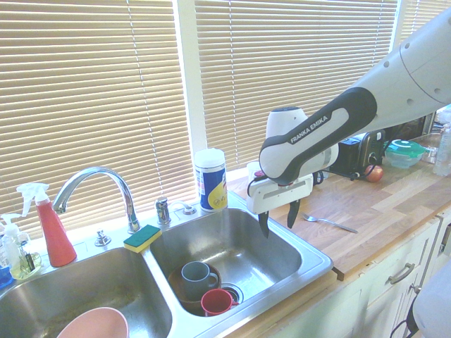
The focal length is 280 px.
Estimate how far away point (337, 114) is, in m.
0.429
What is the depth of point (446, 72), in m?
0.344
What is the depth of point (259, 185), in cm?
68.0
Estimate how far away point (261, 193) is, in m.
0.681
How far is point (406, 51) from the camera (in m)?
0.377
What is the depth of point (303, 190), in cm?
75.4
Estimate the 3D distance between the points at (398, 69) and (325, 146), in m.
0.145
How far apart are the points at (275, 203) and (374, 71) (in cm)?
39.8
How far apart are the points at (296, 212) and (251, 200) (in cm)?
17.3
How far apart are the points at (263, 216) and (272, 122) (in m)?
0.248
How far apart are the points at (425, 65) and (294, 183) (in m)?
0.420
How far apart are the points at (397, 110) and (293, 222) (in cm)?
46.6
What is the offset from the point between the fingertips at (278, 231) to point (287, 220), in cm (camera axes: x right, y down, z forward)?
3.0, -2.9, 1.6
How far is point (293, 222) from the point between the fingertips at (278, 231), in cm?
4.9
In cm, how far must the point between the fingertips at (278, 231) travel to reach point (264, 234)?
4.9
